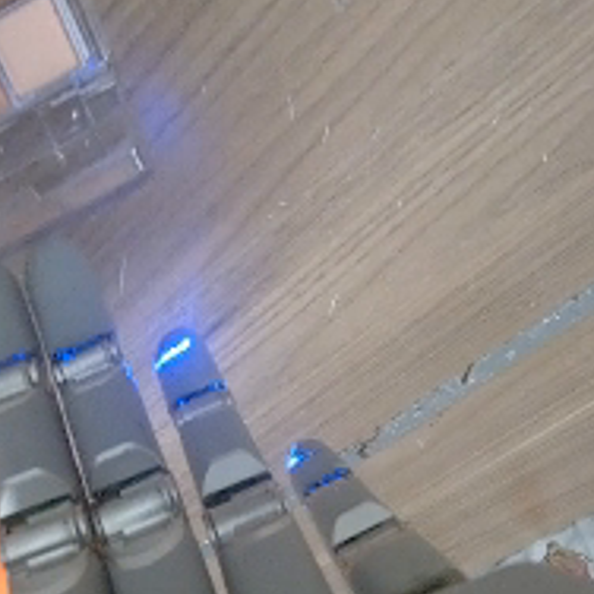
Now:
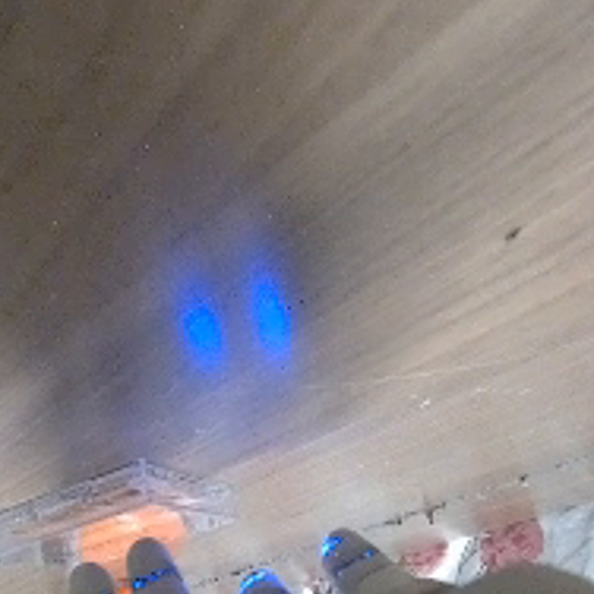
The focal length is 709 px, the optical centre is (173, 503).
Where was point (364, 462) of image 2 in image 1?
[297, 94]
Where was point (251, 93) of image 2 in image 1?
out of view
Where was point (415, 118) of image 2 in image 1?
out of view
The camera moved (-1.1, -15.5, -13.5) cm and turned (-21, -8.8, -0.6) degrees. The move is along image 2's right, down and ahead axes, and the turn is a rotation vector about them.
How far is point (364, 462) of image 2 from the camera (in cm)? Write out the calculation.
In image 1: (297, 94)
Lens distortion: small, but non-square pixels can throw off triangulation
Depth ≈ 27.6 cm
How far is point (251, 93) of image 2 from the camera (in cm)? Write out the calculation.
In image 1: out of view, so can't triangulate
Depth ≈ 8.0 cm
